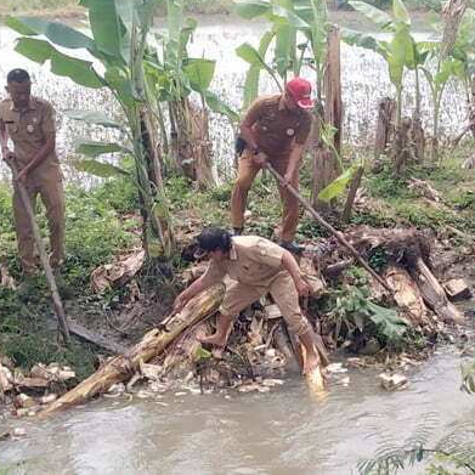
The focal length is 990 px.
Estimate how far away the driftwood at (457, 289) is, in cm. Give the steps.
Edge pixels: (444, 289), (471, 289)
Real size ≈ 25.1 cm
Apparent size = 471 - 444 = 27 px
Distance = focal length * real size / apparent size = 990 * 25.1 / 27 = 920.3 cm
